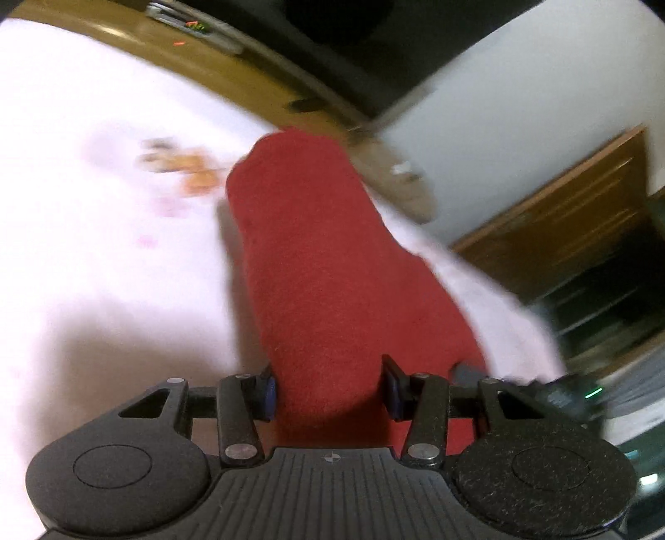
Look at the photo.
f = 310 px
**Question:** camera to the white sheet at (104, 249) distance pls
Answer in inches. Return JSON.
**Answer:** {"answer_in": 5.6}

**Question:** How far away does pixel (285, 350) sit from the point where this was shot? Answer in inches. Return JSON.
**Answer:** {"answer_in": 5.3}

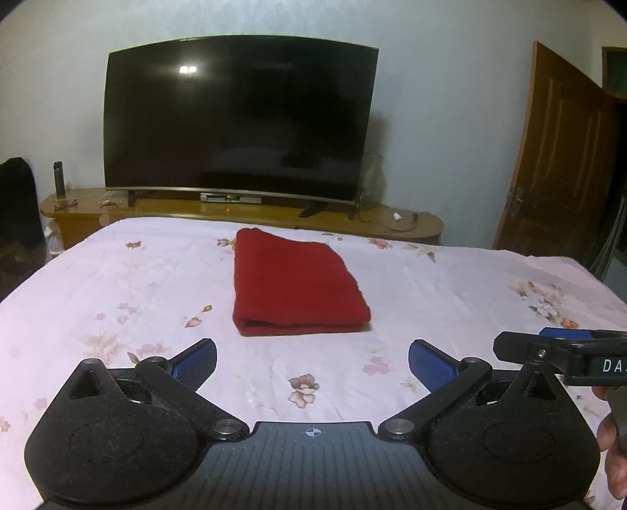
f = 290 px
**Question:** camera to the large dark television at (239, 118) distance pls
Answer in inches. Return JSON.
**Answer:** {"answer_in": 41.5}

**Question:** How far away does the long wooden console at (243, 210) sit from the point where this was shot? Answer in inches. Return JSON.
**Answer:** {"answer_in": 47.7}

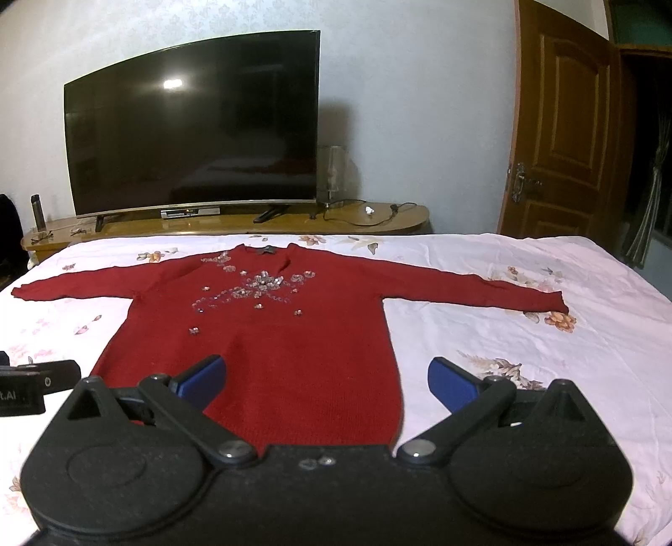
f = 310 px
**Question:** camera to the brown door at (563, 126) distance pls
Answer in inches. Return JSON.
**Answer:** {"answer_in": 43.6}

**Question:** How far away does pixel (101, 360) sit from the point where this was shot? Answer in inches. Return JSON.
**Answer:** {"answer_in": 13.2}

